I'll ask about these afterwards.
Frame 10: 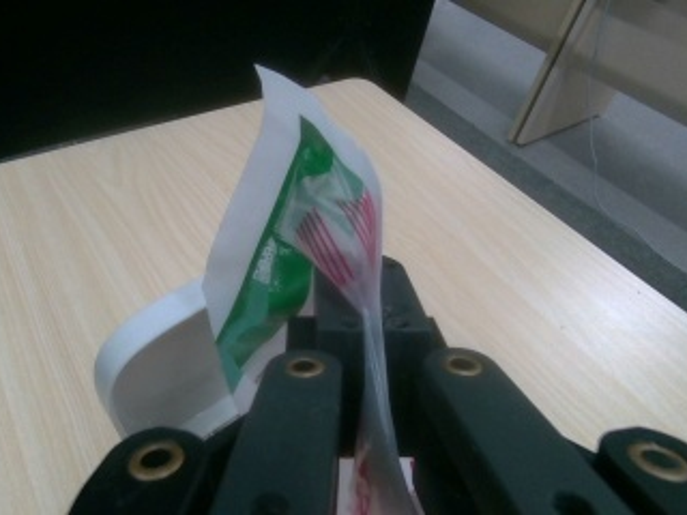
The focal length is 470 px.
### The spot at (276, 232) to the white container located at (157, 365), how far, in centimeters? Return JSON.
{"value_cm": 7.1}

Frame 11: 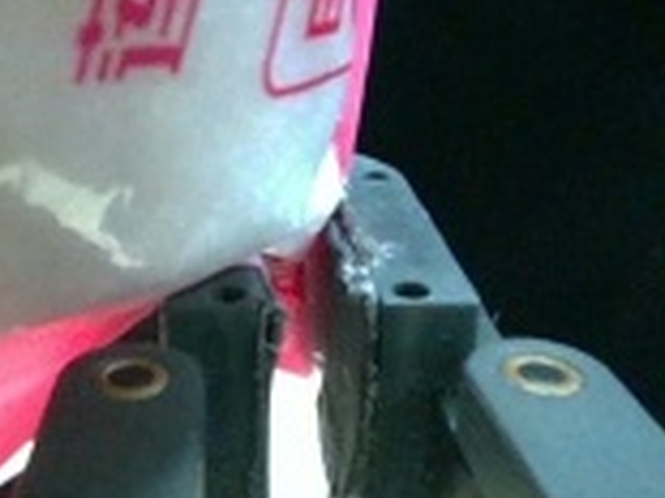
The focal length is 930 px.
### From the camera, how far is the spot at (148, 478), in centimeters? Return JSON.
{"value_cm": 6.2}

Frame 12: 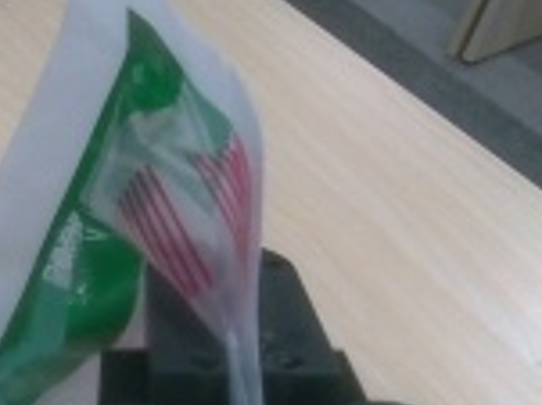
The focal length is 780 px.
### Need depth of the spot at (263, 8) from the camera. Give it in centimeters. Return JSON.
{"value_cm": 57.2}

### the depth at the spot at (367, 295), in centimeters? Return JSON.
{"value_cm": 40.0}

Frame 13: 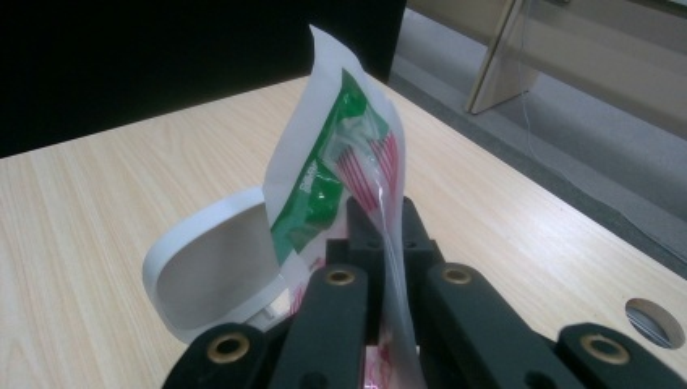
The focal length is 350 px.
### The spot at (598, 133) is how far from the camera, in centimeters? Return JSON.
{"value_cm": 171.8}

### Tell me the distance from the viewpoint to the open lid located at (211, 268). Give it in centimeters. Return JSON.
{"value_cm": 15.2}

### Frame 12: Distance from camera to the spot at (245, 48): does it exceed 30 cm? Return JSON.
{"value": true}

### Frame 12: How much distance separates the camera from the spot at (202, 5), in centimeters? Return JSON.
{"value_cm": 55.8}

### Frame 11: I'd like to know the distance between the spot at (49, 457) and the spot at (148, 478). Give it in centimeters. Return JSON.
{"value_cm": 0.7}

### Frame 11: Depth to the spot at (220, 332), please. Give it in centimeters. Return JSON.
{"value_cm": 8.5}

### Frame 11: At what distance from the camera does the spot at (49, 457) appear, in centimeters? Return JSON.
{"value_cm": 6.3}

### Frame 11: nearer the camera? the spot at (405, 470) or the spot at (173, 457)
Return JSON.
{"value": "spot at (173, 457)"}

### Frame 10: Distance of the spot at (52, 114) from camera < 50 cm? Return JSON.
{"value": false}

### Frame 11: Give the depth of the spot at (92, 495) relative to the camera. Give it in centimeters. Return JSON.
{"value_cm": 6.0}

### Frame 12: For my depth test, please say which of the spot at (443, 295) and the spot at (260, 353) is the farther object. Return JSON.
{"value": "spot at (443, 295)"}

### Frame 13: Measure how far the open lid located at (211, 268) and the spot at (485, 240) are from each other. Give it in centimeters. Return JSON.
{"value_cm": 30.5}

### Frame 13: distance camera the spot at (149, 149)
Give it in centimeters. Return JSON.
{"value_cm": 41.9}

